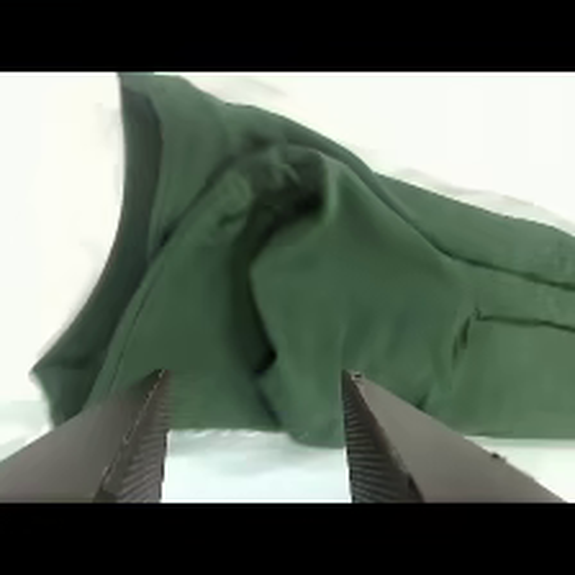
<question>At what distance from the camera does the spot at (137, 134) appear? Roughly is fine. Tell me briefly.</question>
<answer>Around 11 inches.</answer>
<question>Depth to the spot at (193, 216), please. Roughly is fine. Answer in a sentence.</question>
<answer>That's 12 inches.</answer>
<question>depth check: the spot at (78, 139) vs the spot at (237, 399), which is farther
Tell me briefly.</question>
<answer>Looks like the spot at (237, 399).</answer>
<question>What's the camera's distance to the spot at (109, 219)? Roughly is fine. Tell me briefly.</question>
<answer>Close to 11 inches.</answer>
<question>Depth reading at the spot at (83, 250)? Roughly is fine. Tell me briefly.</question>
<answer>About 11 inches from the camera.</answer>
<question>Guess how far the spot at (263, 281) is from the lens. Roughly is fine. Tell me briefly.</question>
<answer>Estimated at 13 inches.</answer>
